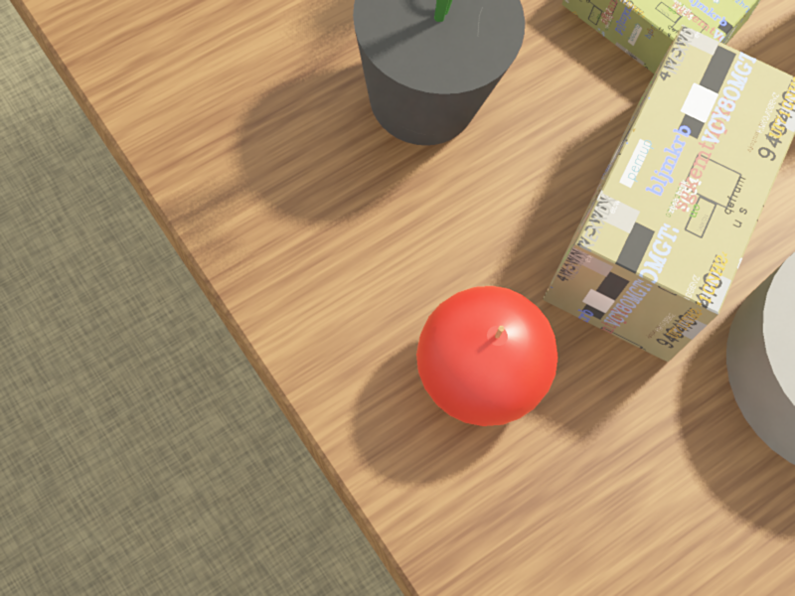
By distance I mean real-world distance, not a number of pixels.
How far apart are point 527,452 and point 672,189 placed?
5.55 inches

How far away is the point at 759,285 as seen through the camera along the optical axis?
1.851 ft

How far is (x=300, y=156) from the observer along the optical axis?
23.18 inches

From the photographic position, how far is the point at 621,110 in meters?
0.615

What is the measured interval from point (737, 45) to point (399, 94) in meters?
0.218

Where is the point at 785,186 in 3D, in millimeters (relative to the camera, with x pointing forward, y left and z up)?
(607, -207, 60)

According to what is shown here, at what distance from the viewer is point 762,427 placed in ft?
1.801

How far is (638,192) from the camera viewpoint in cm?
51.6

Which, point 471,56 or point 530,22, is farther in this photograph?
point 530,22

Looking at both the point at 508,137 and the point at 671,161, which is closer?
the point at 671,161

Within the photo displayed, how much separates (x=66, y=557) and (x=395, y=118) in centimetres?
73.9

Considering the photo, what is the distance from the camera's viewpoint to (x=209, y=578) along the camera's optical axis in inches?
44.83

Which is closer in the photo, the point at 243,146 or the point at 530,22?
the point at 243,146

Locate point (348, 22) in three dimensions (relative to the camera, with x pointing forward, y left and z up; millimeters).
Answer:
(619, 27, 150)

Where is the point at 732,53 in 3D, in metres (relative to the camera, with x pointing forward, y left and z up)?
(0.546, -0.161, 0.117)

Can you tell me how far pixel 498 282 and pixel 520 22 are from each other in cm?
12.8

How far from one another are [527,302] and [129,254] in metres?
0.814

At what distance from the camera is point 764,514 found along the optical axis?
1.785 ft

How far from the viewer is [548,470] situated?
0.542 m

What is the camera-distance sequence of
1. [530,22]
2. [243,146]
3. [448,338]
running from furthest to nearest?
[530,22]
[243,146]
[448,338]

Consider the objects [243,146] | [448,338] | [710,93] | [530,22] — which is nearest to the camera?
[448,338]

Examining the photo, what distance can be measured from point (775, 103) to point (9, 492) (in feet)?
2.906

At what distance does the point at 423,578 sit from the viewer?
520 millimetres
